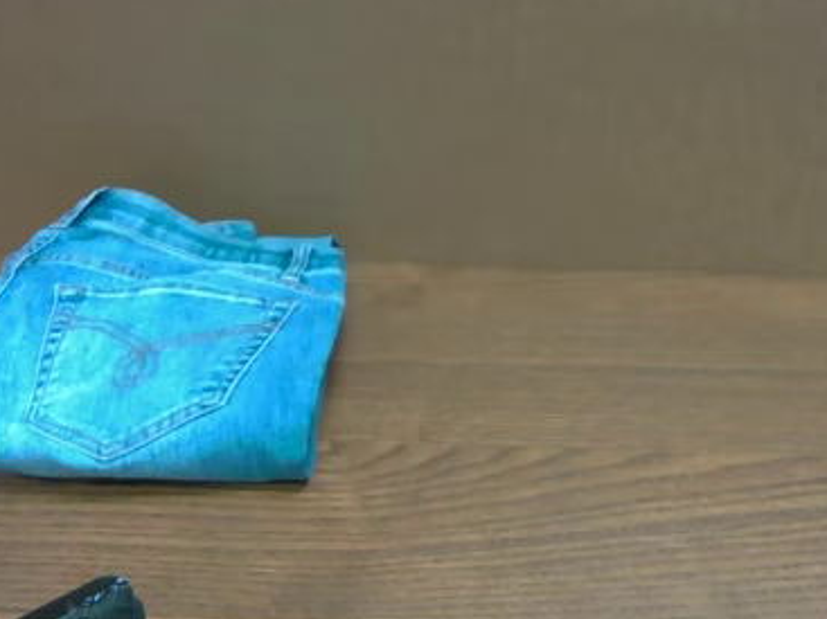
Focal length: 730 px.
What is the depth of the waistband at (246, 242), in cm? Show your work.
Physical size ≈ 19.5 cm
Edges: (80, 203), (343, 266)
Size in the image = √((343 - 80)² + (266 - 203)²) = 270 px
Depth = focal length · physical size / size in the image = 730 · 19.5 / 270 = 52.7 cm
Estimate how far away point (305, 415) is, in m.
0.363
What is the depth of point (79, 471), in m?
0.355
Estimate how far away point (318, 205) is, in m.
0.596
